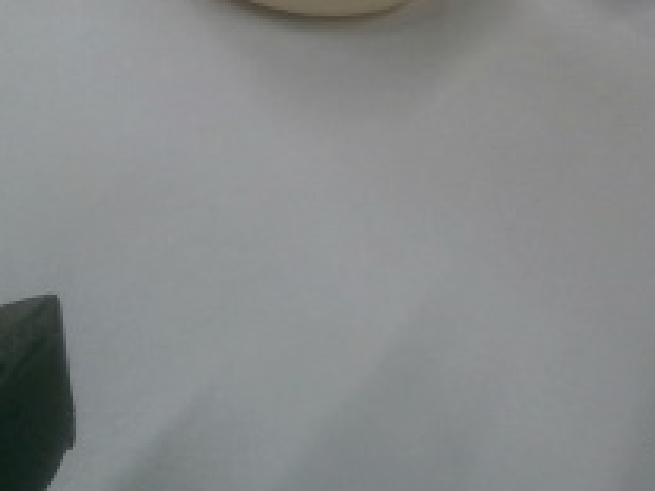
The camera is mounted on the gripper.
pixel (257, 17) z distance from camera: 22 centimetres
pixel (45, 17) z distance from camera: 20 centimetres
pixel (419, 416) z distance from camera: 14 centimetres
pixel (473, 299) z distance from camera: 16 centimetres
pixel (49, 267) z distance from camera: 15 centimetres
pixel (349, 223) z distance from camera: 17 centimetres
